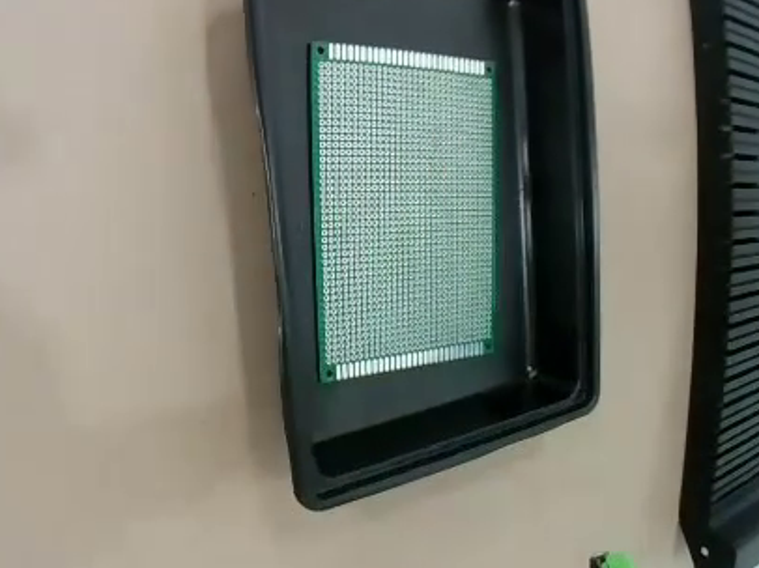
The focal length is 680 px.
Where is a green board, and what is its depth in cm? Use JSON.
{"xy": [406, 204], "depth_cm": 24.2}
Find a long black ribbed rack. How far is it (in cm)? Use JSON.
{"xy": [758, 473], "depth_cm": 41.3}
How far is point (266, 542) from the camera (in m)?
0.239
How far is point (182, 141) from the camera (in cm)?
19.2
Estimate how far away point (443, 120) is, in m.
0.243
